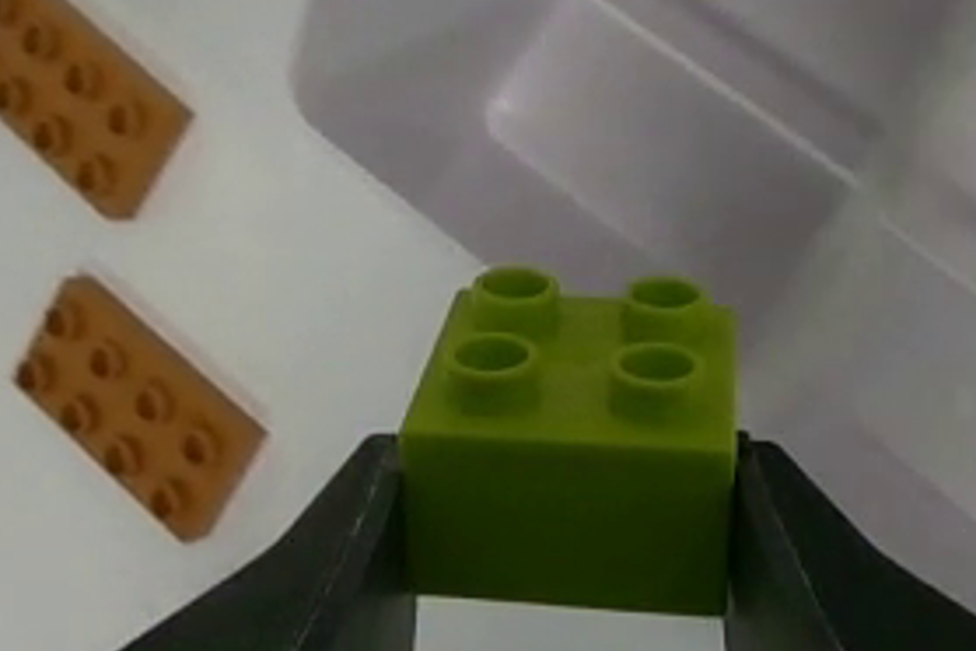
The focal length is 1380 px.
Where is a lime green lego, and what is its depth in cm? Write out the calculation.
Position in the image: (568, 432)
Edge pixels: (404, 426), (732, 449)
Size in pixels = √((732 - 404)² + (449 - 426)²) = 329 px
Real size ≈ 3.2 cm
Depth = focal length × real size / size in pixels = 1380 × 3.2 / 329 = 13.4 cm
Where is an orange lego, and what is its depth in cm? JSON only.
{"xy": [159, 425], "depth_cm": 32.0}
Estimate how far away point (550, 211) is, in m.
0.277
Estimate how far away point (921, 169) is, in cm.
17.7
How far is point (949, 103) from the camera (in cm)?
16.7
